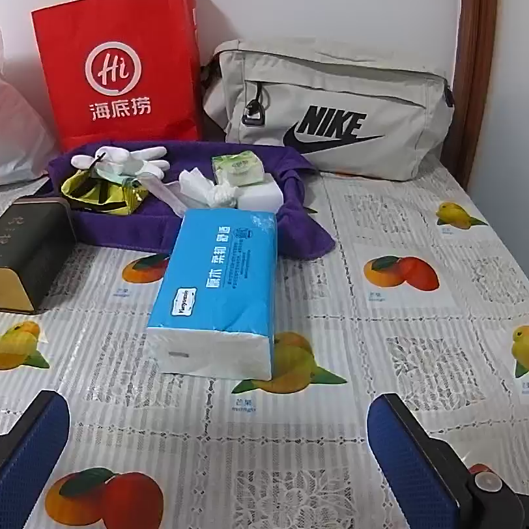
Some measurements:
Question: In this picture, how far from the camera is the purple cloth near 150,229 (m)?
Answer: It's 0.417 m away.

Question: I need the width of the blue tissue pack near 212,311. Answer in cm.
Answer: Best guess: 8.6 cm.

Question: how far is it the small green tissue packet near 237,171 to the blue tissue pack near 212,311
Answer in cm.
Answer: 21.6 cm

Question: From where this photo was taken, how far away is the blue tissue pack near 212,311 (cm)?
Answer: Estimated at 28.1 cm.

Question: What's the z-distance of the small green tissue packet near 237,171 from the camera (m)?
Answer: 0.437 m, roughly.

